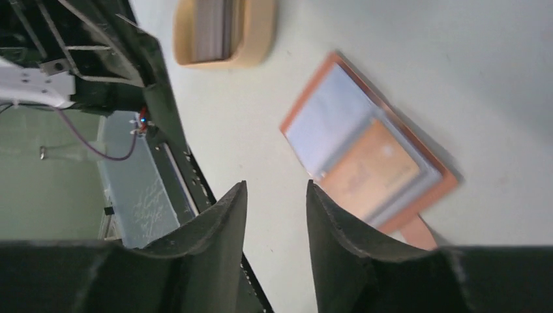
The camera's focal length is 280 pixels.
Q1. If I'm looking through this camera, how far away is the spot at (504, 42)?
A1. around 17.6 centimeters

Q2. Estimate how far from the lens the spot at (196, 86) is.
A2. around 46.8 centimeters

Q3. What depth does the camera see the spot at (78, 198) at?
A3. around 135.9 centimeters

